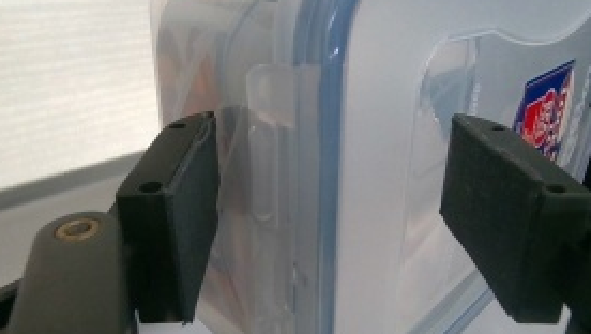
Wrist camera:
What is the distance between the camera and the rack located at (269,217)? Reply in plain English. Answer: The camera can't see the rack from here.
